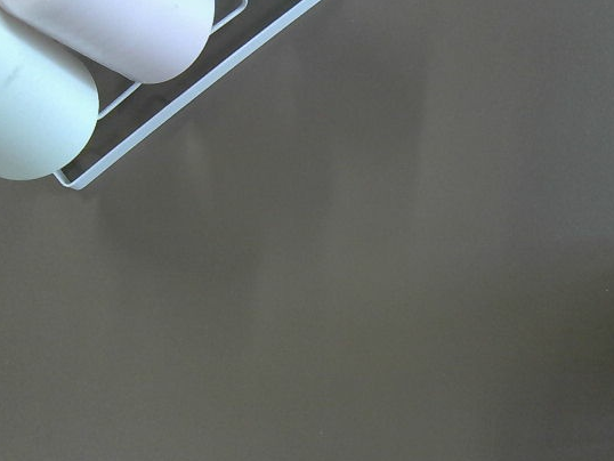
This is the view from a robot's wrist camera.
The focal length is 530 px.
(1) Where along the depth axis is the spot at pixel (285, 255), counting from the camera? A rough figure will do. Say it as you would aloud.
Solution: Three hundred fifty-three millimetres.
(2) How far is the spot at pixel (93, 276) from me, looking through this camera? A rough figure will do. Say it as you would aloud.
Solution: Three hundred sixty millimetres.
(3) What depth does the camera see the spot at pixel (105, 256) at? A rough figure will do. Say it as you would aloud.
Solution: Three hundred sixty-one millimetres.
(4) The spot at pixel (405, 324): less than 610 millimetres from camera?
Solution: Yes.
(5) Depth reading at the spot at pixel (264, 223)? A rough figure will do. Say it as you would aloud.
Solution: Three hundred fifty-six millimetres.
